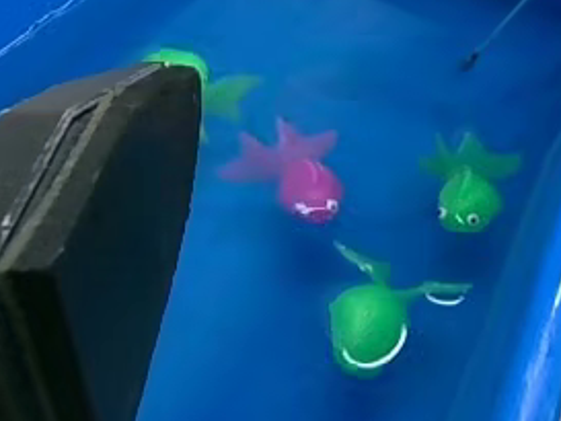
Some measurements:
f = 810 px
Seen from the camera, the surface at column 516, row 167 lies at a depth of 25.1 cm.
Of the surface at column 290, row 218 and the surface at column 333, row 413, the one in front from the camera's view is the surface at column 333, row 413.
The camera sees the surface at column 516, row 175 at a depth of 24.8 cm.
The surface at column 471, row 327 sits 21.3 cm from the camera.
